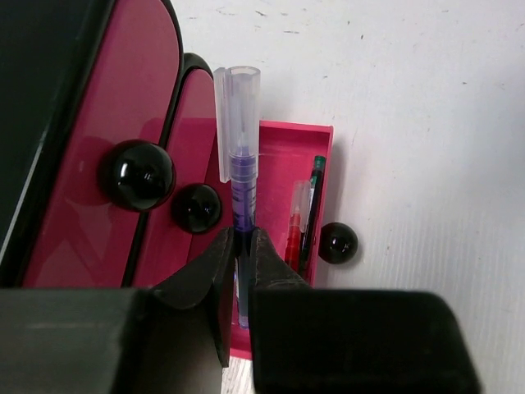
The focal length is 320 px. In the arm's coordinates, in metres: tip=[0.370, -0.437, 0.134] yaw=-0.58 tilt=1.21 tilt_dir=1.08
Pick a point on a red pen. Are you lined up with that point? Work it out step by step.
Red pen: pixel (301, 186)
Where the gripper would land if lowered vertically: (244, 236)
Gap right in the picture ≈ 0.017 m
Gap up in the picture ≈ 0.059 m
Picture right, in the arm's axes = (cos(yaw), sin(yaw)) = (cos(-0.58), sin(-0.58)) = (0.836, -0.548)
Picture up, in the arm's axes = (-sin(yaw), cos(yaw)) = (0.548, 0.836)
Move = gap right × picture right + gap up × picture up = 0.017 × (0.836, -0.548) + 0.059 × (0.548, 0.836) = (0.047, 0.040) m
New position = tip + move = (0.370, -0.437) + (0.047, 0.040) = (0.417, -0.397) m
Distance to move = √(0.047² + 0.040²) = 0.062 m
Lined up (within 0.02 m)? 0.062 ≥ 0.02, so no
